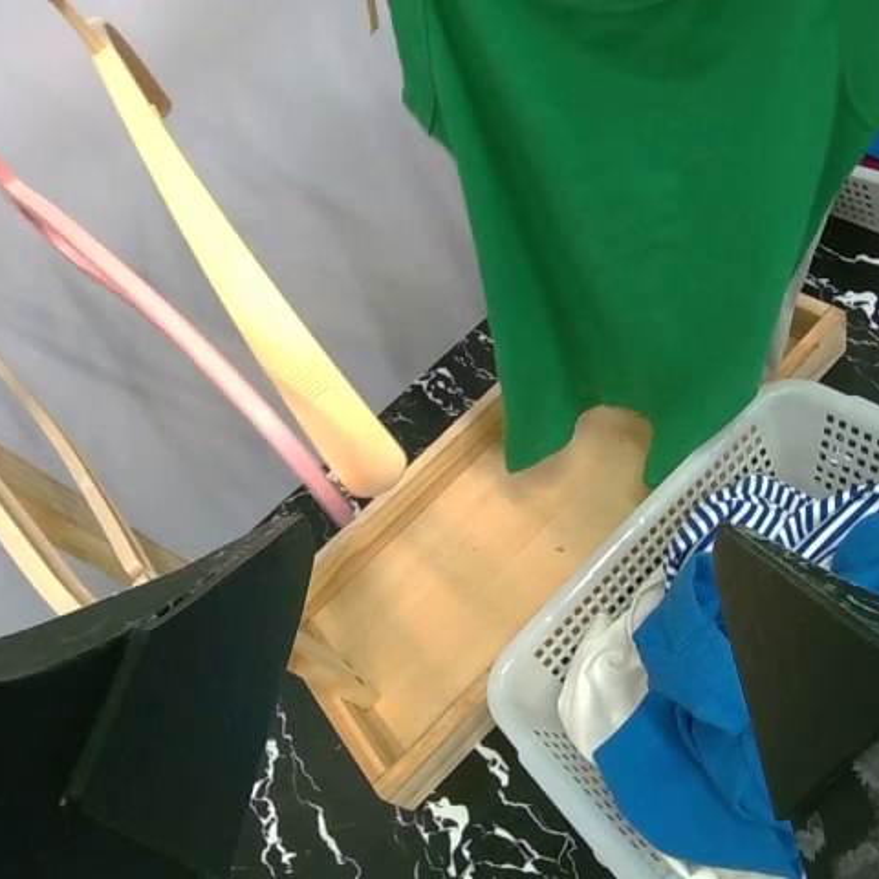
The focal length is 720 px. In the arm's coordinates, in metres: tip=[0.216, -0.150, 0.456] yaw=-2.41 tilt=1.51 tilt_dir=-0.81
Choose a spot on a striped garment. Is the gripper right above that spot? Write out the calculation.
Striped garment: at (803, 522)
Going straight down, the gripper lands at: (715, 816)
Error right in the image ≈ 0.085 m
Error up in the image ≈ 0.174 m
Image right, in the arm's axes = (cos(yaw), sin(yaw)) = (cos(-2.41), sin(-2.41)) = (-0.744, -0.668)
Image up, in the arm's axes = (-sin(yaw), cos(yaw)) = (0.668, -0.744)
Move = error right × image right + error up × image up = 0.085 × (-0.744, -0.668) + 0.174 × (0.668, -0.744) = (0.053, -0.186) m
New position = tip + move = (0.216, -0.150) + (0.053, -0.186) = (0.269, -0.336) m
Distance to move = √(0.053² + (-0.186)²) = 0.193 m
Lined up (within 0.02 m)? 0.193 ≥ 0.02, so no
